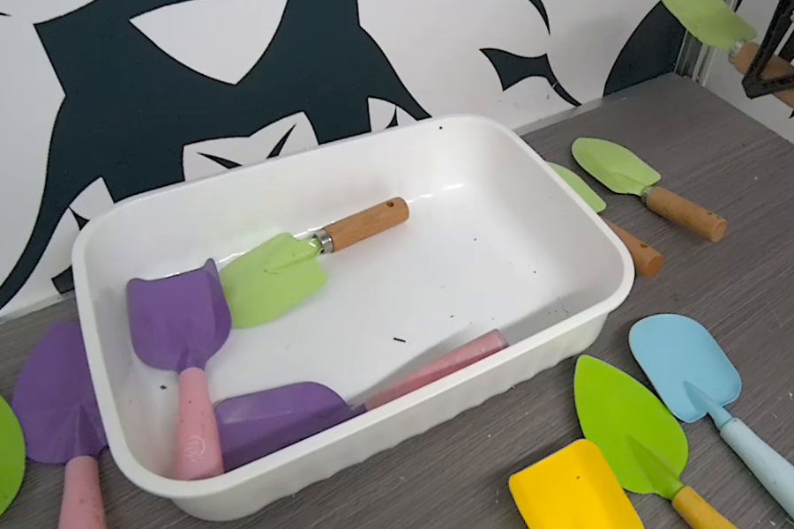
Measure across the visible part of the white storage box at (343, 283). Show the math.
Actual size ≈ 35.6 cm
Endpoints: (98, 400), (562, 180)
Size in the image = √((562 - 98)² + (400 - 180)²) = 514 px
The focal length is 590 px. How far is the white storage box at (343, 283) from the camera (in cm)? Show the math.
Distance from the camera = focal length × actual size / size in the image = 590 × 35.6 / 514 = 40.9 cm
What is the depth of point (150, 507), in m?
0.36
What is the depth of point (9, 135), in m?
0.42
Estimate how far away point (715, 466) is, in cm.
41.9
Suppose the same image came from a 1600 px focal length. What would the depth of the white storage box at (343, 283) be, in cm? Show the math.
Distance from the camera = focal length × actual size / size in the image = 1600 × 35.6 / 514 = 110.8 cm
